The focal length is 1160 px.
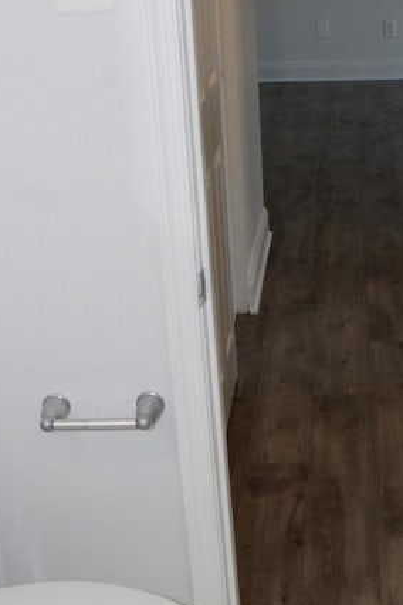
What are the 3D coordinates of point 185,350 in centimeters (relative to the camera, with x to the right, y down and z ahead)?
(-3, 8, 192)

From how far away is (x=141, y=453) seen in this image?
2.00 metres

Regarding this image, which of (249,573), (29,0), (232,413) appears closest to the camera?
(29,0)

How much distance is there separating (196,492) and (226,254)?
5.26 ft

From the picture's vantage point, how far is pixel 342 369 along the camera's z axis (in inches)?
141

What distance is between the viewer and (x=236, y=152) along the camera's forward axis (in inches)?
148

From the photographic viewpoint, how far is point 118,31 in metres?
1.77

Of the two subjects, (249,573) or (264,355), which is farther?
(264,355)

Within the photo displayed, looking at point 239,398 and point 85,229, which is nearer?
point 85,229

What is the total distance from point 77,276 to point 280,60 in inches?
233

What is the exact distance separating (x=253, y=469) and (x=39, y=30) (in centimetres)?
154

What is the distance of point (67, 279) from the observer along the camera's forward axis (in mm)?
1923

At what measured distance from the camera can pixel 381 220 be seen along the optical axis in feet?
16.2

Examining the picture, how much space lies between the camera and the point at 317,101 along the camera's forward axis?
23.3 ft

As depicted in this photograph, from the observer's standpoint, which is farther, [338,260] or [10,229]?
[338,260]

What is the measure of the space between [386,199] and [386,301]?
1.23 meters

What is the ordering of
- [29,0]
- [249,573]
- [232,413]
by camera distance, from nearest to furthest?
[29,0] → [249,573] → [232,413]

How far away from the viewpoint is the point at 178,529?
206 cm

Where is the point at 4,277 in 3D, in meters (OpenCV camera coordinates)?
(-0.32, -0.04, 1.94)

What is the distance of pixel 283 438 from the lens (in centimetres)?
319

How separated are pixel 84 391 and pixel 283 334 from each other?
194cm

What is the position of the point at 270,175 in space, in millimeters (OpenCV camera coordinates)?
(335, -609, 5670)

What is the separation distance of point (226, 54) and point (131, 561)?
1925 mm
